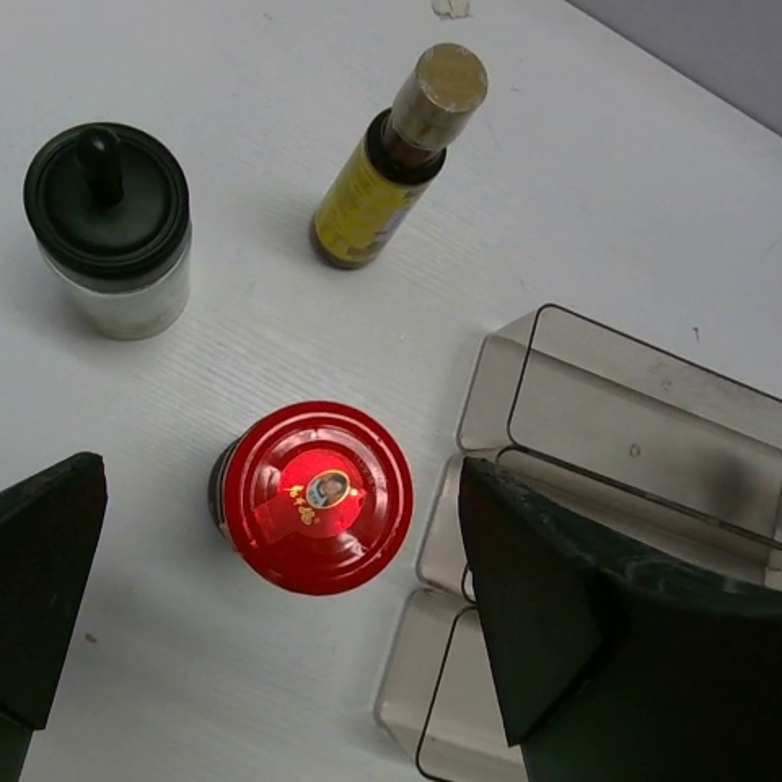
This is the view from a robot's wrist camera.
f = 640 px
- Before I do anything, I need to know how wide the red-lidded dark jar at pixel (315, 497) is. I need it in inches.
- That'd be about 2.6 inches.
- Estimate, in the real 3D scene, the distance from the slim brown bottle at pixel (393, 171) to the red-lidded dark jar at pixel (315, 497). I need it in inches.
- Just about 5.6 inches.
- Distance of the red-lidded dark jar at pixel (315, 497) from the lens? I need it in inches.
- Around 8.5 inches.
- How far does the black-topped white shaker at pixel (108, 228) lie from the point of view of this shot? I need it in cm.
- 24.1 centimetres from the camera.
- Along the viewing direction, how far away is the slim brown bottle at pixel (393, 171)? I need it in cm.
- I'd estimate 26.9 centimetres.
